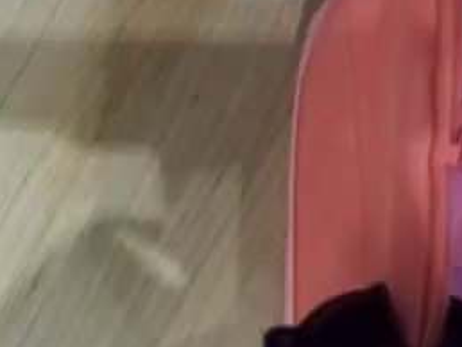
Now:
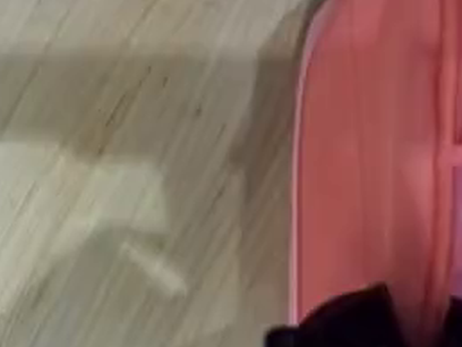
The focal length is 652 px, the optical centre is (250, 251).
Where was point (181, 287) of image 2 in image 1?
[178, 275]
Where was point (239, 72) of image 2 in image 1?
[238, 58]
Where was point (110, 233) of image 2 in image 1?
[105, 221]
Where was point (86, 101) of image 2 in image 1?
[83, 86]
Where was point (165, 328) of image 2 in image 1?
[162, 316]
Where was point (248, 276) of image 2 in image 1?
[245, 265]
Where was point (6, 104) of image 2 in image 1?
[1, 89]
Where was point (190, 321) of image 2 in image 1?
[187, 309]
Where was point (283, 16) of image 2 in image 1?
[283, 1]
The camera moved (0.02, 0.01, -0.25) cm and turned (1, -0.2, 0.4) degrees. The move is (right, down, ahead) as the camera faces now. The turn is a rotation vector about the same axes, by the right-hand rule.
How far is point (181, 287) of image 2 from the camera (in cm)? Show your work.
Same point in image 1: (178, 275)
Lens distortion: small
With the camera's turn undone = (178, 275) rotated by (-1, 0.2, -0.4) degrees = (180, 287)
Disparity in x = 180 − 181 = -1 px, too small to triangulate
Depth by eye ≈ 25.3 cm
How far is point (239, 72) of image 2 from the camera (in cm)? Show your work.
Same point in image 1: (238, 58)
Lens distortion: small
With the camera's turn undone = (238, 58) rotated by (-1, 0.2, -0.4) degrees = (239, 70)
Disparity in y = 70 − 72 = -2 px, too small to triangulate
Depth by eye ≈ 24.9 cm
